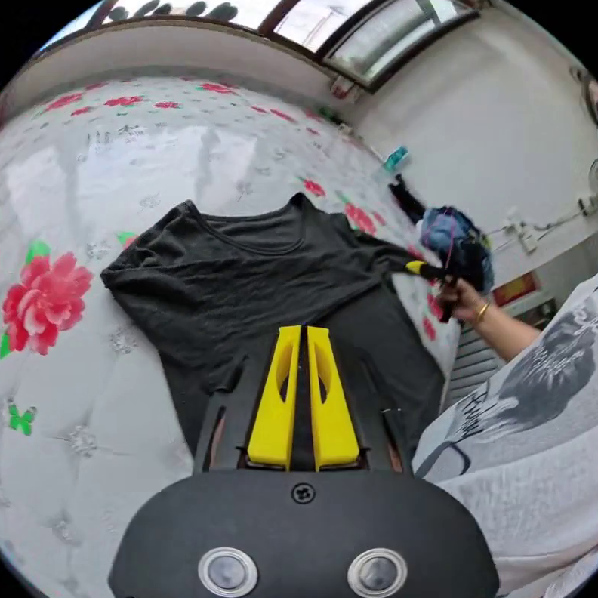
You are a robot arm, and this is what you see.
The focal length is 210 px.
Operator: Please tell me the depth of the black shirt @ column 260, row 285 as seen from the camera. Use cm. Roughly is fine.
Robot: 26 centimetres.
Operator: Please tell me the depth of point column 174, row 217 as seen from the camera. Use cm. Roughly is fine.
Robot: 23 centimetres.
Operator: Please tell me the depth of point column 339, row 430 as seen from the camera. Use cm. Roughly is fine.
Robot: 6 centimetres.
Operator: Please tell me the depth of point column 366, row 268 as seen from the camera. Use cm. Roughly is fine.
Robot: 41 centimetres.
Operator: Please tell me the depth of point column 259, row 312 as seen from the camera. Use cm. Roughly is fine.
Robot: 24 centimetres.
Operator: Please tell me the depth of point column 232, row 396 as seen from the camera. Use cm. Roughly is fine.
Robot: 7 centimetres.
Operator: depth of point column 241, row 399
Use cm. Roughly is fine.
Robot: 7 centimetres.
